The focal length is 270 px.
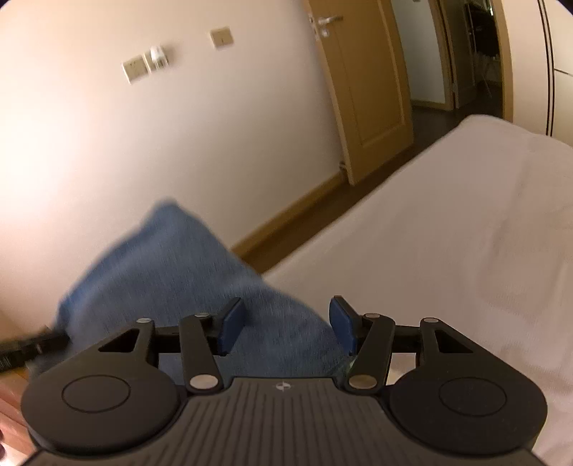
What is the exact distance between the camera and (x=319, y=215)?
1.480 metres

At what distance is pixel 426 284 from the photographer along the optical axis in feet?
0.946

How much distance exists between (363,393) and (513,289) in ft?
1.002

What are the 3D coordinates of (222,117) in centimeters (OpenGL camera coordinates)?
(-28.0, 55.6, -103.6)

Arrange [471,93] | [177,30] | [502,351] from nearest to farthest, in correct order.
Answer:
[502,351], [177,30], [471,93]

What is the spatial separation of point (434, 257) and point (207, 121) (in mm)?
1027

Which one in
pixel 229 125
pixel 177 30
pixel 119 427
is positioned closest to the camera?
pixel 119 427

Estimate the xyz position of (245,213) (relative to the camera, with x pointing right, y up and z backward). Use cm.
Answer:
(-21.1, 16.0, -133.0)

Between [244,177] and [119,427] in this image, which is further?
[244,177]

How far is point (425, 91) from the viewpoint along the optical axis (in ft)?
7.389

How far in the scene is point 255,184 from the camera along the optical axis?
4.227 feet

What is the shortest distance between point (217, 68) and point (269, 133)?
412 mm

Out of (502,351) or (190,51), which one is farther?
(190,51)

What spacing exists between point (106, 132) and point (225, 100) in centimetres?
52.0

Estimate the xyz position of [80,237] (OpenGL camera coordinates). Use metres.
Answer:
(-0.840, 0.033, -0.843)

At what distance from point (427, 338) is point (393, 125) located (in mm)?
1886

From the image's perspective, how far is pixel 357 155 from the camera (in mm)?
1515

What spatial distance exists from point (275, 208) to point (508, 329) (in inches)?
51.26

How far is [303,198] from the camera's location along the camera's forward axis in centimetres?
152.2

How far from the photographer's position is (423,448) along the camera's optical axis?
0.113 ft

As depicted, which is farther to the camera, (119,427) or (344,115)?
(344,115)

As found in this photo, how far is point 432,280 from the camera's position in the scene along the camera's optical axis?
0.288 meters

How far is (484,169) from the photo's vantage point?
407 mm
